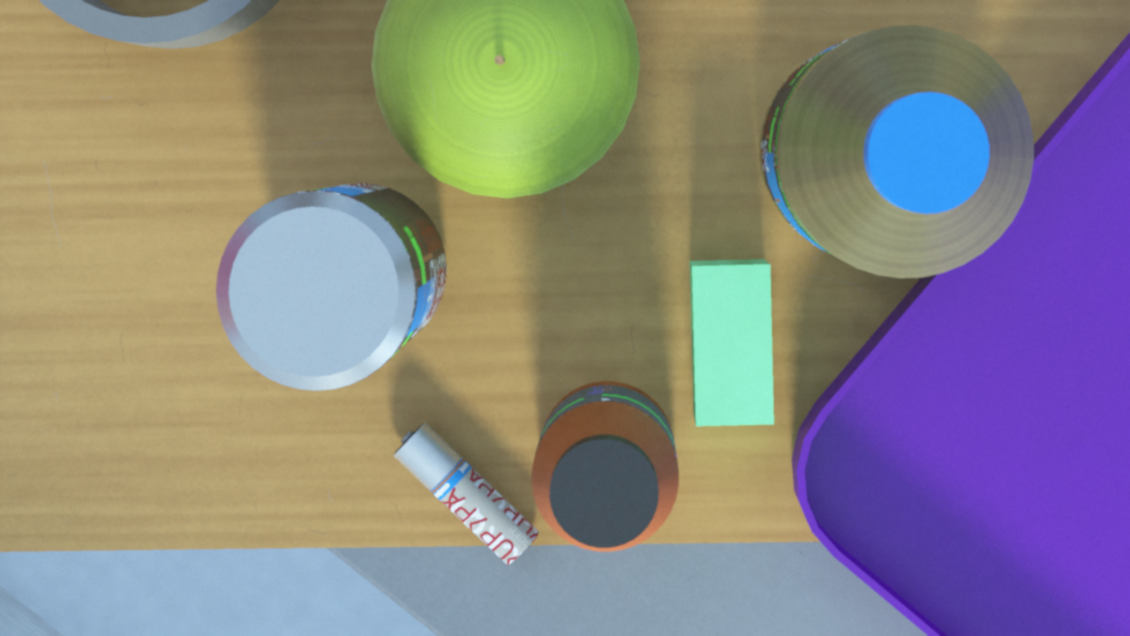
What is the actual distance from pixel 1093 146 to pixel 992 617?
0.150 meters

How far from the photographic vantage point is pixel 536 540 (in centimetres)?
85.9

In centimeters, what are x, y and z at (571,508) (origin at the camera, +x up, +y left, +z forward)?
(-5.2, -0.2, 74.7)

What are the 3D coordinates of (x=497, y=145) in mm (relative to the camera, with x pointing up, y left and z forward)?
(50, 19, 784)

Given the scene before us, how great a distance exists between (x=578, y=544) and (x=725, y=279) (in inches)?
3.76

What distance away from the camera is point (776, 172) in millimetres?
760

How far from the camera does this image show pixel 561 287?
0.854 meters

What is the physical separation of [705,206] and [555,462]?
0.124 metres

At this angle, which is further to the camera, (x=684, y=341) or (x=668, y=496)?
(x=684, y=341)

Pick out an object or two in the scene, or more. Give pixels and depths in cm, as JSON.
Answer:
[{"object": "block", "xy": [731, 342], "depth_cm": 81.8}, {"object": "battery", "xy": [465, 493], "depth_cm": 84.5}]

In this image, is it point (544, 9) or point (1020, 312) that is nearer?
point (544, 9)

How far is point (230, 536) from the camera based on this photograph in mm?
862

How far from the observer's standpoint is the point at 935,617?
2.805ft

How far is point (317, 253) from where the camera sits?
0.721 m

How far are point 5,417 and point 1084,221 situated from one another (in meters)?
0.343

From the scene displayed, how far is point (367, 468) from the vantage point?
0.859 m

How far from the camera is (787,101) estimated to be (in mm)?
751

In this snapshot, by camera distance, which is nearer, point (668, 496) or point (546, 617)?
point (668, 496)
